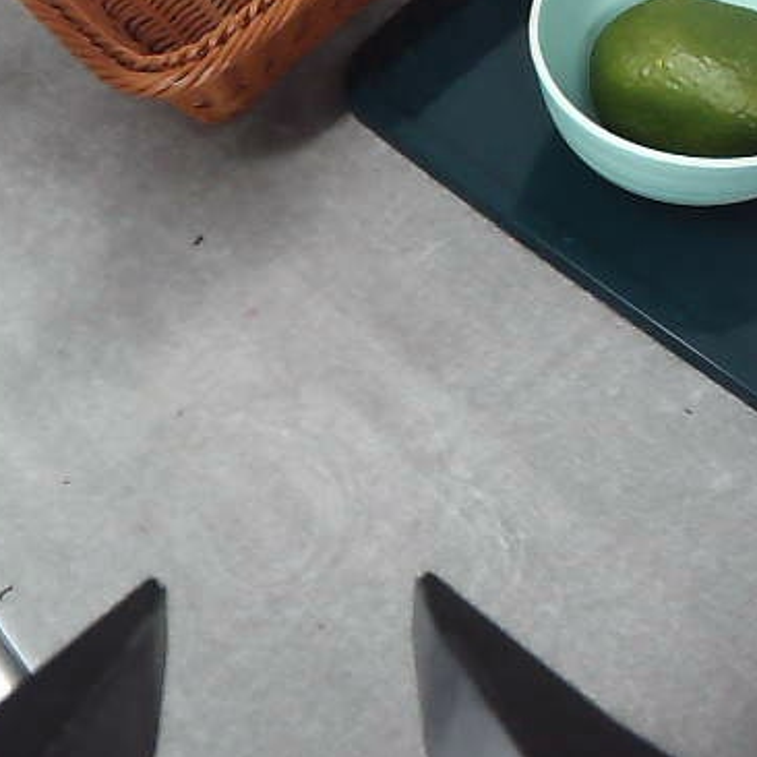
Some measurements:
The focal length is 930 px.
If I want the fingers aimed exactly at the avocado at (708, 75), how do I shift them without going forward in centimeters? right by 13.6, up by 5.6
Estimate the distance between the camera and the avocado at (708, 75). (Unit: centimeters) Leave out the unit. 30.3
